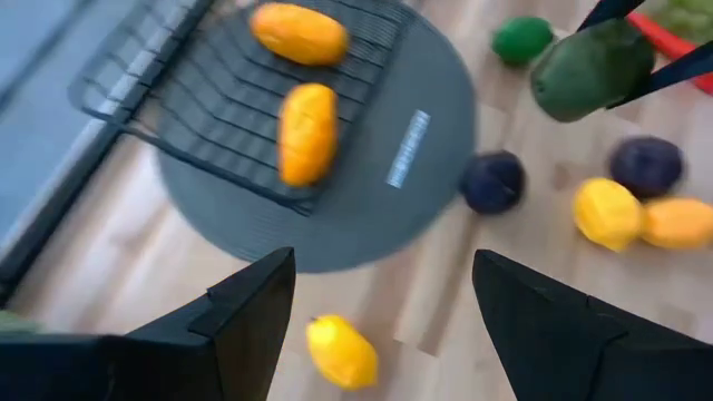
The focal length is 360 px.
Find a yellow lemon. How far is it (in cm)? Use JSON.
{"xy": [341, 351], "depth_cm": 29.6}
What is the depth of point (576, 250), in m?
0.362
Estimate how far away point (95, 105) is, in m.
0.419
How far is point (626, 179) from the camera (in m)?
0.350
